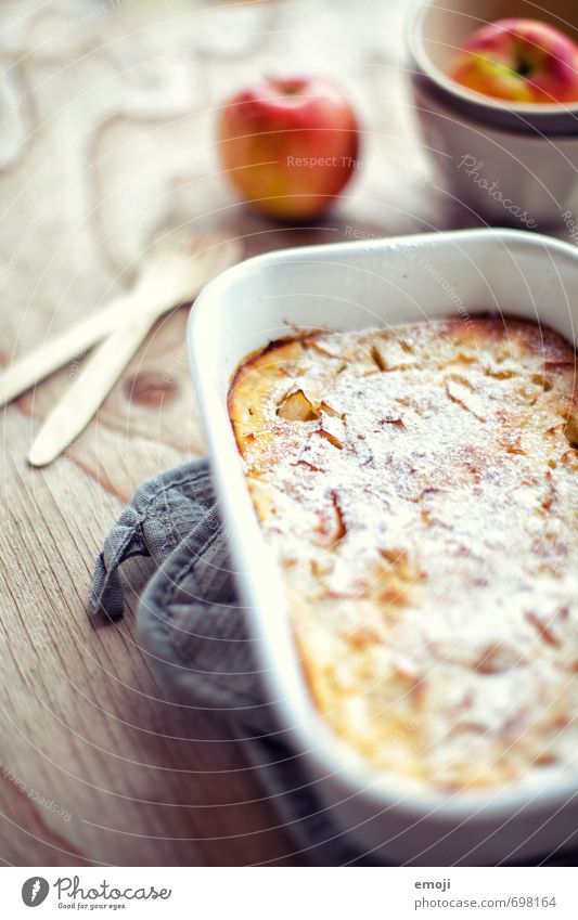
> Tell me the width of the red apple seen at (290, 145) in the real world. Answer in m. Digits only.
0.070
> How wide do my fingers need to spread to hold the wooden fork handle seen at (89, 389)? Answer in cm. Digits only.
1.6
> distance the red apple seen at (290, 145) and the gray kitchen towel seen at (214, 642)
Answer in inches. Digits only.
10.6
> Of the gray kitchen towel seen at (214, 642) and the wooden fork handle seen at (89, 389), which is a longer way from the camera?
wooden fork handle
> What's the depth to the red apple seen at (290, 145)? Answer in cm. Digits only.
60.7
